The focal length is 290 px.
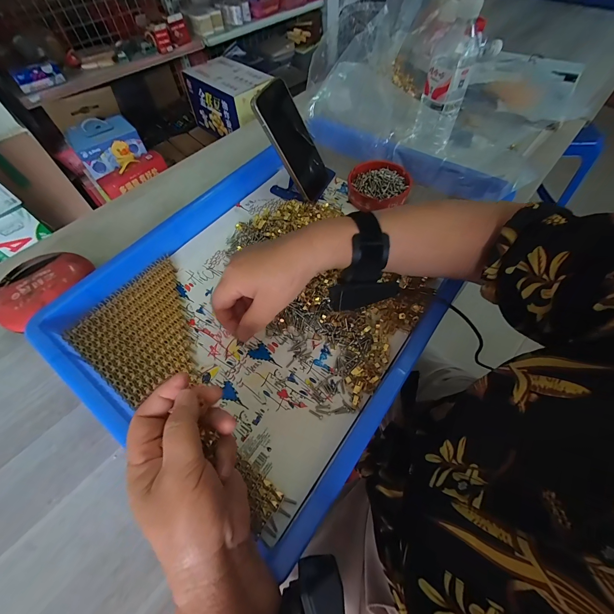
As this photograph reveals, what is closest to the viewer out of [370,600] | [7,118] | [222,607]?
[222,607]

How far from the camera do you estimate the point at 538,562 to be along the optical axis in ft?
0.572

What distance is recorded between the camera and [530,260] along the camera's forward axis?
23.9 cm

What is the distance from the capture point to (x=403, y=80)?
677 mm

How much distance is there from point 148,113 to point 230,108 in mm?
660

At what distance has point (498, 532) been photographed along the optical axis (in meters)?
0.196

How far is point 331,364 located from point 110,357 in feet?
0.839

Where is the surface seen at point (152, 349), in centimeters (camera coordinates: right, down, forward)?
(-18.1, 5.0, 33.9)

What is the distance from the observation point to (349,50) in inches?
20.56

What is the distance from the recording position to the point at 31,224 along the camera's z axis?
1226 mm

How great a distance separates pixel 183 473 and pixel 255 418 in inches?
5.03

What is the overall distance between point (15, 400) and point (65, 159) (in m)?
1.625

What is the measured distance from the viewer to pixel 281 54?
1.874 metres

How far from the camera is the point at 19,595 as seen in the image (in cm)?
25.8

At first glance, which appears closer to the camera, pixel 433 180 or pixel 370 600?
pixel 370 600

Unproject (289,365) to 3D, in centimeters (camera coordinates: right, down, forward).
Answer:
(-2.0, 6.7, 33.0)

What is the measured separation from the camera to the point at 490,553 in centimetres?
19.2

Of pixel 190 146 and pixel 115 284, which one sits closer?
pixel 115 284

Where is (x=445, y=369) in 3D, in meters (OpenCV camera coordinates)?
(0.246, 0.112, 0.515)

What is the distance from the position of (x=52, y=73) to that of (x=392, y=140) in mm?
1656

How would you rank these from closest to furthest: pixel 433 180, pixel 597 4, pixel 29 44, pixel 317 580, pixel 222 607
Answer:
pixel 222 607 → pixel 317 580 → pixel 433 180 → pixel 597 4 → pixel 29 44

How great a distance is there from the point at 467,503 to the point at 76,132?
1.819 meters

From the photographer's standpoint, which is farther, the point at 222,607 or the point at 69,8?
the point at 69,8
